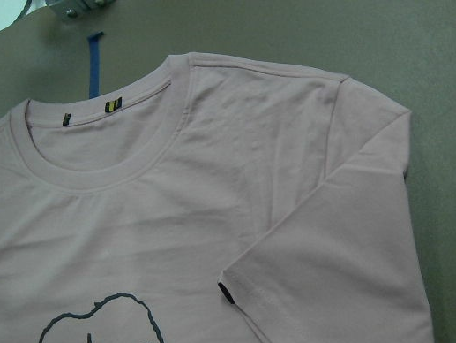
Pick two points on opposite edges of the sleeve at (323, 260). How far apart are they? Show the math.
True span ~ 12.4 cm
Edge pixels: (222, 273), (414, 249)
Span in pixels = sqrt((414 - 222)**2 + (273 - 249)**2) = 193 px
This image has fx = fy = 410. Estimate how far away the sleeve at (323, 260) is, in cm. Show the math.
Distance from the camera = focal length * true span / span in pixels = 410 * 12.4 / 193 = 26.3 cm
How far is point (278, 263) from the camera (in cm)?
27.3
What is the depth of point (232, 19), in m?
0.344
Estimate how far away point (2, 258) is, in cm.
35.3
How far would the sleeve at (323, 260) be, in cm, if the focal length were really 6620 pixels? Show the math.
Distance from the camera = focal length * true span / span in pixels = 6620 * 12.4 / 193 = 425.3 cm
